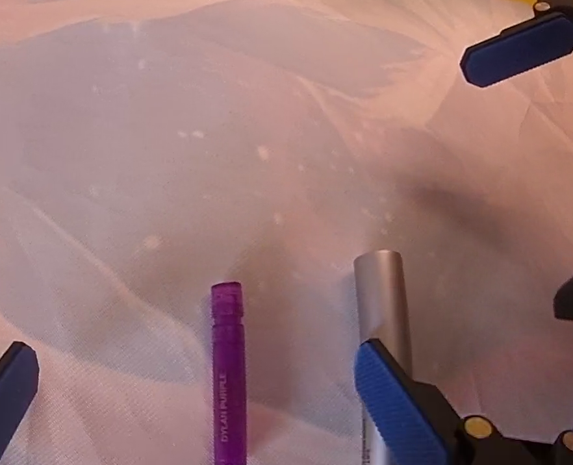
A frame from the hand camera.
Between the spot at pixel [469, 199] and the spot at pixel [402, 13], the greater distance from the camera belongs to the spot at pixel [402, 13].
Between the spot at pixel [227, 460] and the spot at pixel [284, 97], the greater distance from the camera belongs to the spot at pixel [284, 97].
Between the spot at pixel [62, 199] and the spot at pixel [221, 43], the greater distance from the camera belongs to the spot at pixel [221, 43].
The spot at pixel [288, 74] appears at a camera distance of 0.180 m.
